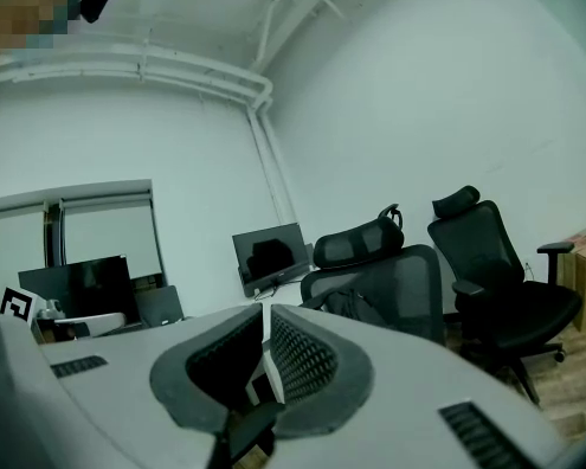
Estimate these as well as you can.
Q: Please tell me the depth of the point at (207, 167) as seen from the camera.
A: 4.6 feet
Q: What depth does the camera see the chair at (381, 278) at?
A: 2.0 feet
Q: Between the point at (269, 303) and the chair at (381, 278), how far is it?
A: 2.3 feet
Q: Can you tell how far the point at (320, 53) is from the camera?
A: 4.8 feet
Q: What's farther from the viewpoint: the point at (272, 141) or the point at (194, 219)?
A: the point at (272, 141)
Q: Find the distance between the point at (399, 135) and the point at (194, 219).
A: 5.8 feet
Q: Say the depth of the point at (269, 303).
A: 3.5 feet
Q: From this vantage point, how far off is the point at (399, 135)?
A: 4.1 feet
